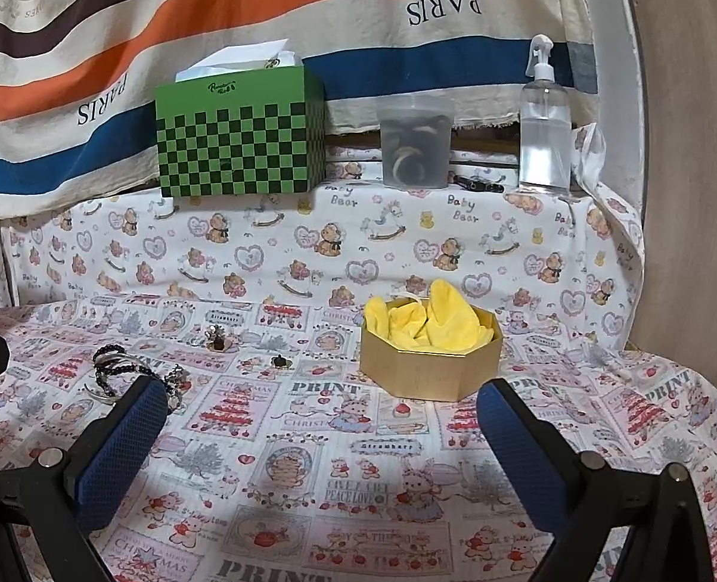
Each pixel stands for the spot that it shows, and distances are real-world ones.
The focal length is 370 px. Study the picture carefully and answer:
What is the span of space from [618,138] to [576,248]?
17.5cm

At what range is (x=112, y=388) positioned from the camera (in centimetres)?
24.6

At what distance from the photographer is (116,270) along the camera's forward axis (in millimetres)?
433

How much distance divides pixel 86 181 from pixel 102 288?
161mm

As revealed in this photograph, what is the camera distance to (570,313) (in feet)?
1.264

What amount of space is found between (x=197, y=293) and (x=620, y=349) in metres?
0.559

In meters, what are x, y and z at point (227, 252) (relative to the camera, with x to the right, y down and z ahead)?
(-0.156, -0.045, 0.415)

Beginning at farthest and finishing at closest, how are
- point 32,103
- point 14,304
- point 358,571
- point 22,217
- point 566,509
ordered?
point 14,304 → point 22,217 → point 32,103 → point 358,571 → point 566,509

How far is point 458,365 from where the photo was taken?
25.9 cm

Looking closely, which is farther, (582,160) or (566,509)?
(582,160)

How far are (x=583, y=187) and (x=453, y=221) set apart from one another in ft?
0.610

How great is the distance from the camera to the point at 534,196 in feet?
1.222

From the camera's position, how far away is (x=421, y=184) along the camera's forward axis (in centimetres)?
39.6

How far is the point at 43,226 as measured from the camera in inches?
16.29

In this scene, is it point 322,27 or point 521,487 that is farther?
point 322,27

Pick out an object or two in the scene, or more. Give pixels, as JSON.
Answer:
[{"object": "bracelets", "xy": [124, 367]}, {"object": "wooden cabinet", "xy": [702, 162]}]

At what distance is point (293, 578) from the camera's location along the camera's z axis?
13.3cm

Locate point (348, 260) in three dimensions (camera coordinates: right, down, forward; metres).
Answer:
(-0.011, -0.034, 0.406)
